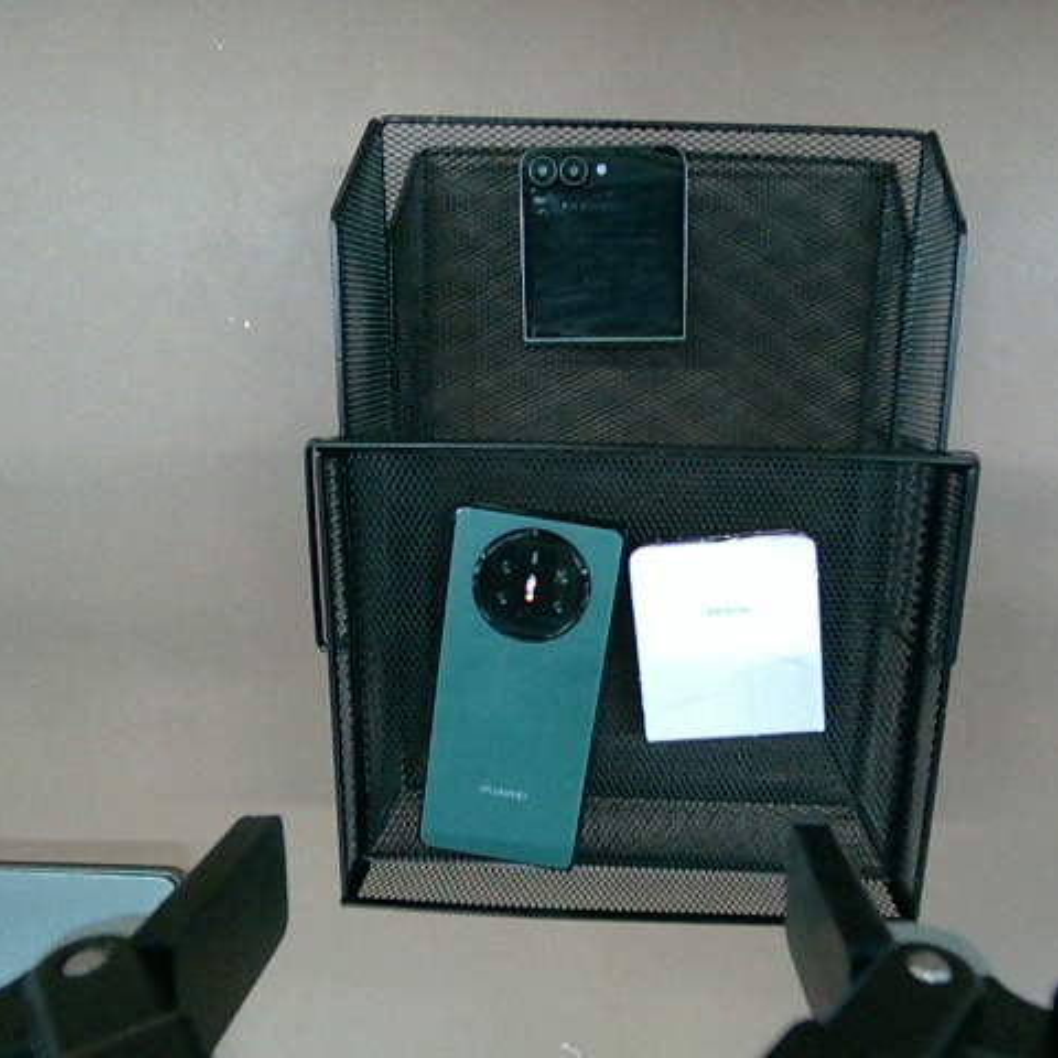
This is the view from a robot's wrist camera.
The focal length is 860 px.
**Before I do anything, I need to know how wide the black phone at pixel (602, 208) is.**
Approx. 0.073m

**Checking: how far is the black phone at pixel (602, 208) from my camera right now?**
Approx. 0.370m

